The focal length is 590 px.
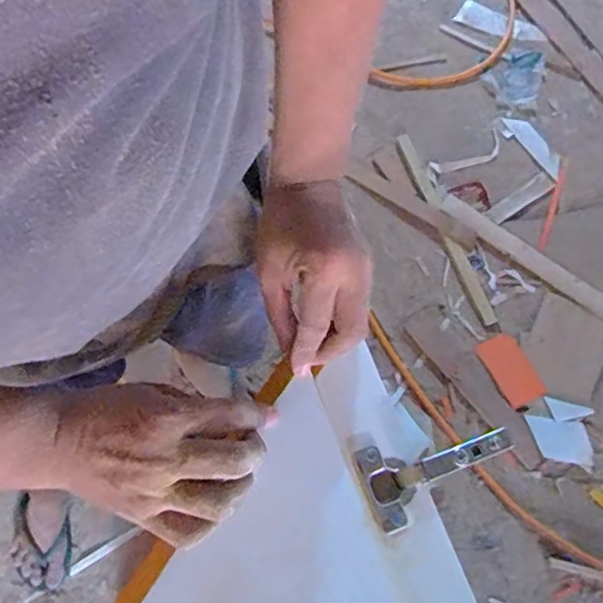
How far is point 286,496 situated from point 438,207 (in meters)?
1.140

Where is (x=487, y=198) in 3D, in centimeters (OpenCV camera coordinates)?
(45.7, -25.2, 146.0)

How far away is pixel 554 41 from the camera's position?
1.575m

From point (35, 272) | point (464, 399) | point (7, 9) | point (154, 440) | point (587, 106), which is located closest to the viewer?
point (7, 9)

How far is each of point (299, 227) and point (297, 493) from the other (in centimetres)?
18.8

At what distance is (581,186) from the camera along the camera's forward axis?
4.825ft

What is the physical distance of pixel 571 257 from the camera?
1411 millimetres

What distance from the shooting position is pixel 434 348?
1.371 m

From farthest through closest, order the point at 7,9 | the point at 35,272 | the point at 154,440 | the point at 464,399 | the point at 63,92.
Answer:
1. the point at 464,399
2. the point at 154,440
3. the point at 35,272
4. the point at 63,92
5. the point at 7,9

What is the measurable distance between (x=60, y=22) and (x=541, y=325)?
1362 millimetres

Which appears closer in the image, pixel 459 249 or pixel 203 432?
pixel 203 432

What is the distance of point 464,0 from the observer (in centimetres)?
162.3

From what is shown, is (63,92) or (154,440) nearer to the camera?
(63,92)

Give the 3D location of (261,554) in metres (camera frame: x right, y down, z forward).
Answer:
(-0.027, 0.173, 0.405)

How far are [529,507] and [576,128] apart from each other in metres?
0.936

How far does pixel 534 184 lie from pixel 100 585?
1327 millimetres

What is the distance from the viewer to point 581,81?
5.024 feet

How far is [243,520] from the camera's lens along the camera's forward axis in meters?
0.413

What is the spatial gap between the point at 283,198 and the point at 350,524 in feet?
0.758

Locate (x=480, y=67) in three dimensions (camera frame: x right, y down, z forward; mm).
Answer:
(469, -612, 1555)

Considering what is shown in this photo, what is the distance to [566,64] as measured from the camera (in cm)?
155.4

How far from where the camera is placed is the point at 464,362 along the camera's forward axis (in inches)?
53.35
